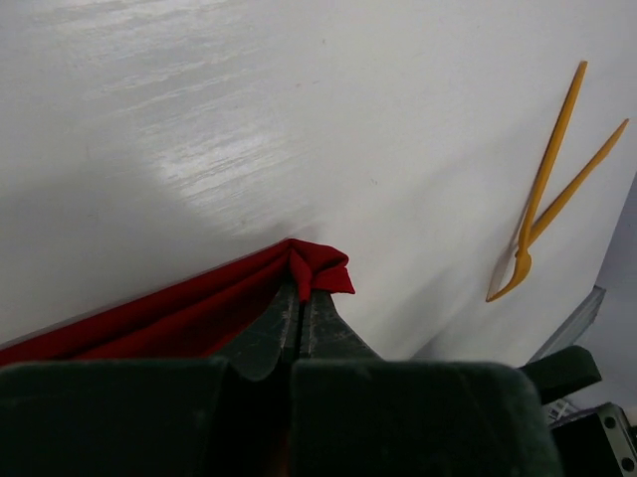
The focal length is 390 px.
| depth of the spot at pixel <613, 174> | 39.7 centimeters. |
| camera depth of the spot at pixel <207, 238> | 12.5 centimeters. |
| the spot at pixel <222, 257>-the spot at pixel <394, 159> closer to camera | The spot at pixel <222, 257>. |
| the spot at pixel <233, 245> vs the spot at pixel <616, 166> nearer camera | The spot at pixel <233, 245>. |
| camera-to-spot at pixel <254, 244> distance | 13.9 centimeters. |
